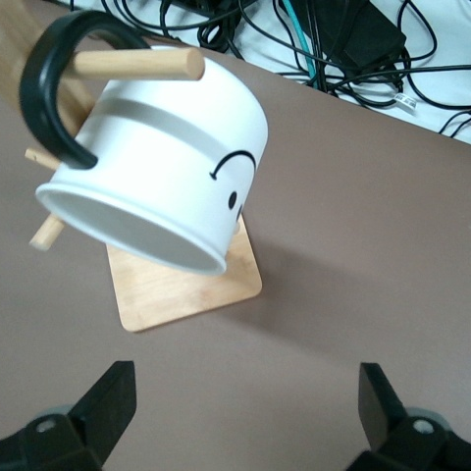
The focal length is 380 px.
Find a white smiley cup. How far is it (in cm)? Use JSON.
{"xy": [155, 174], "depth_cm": 15.3}
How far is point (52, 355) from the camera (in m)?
0.41
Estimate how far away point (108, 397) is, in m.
0.13
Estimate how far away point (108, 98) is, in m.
0.17
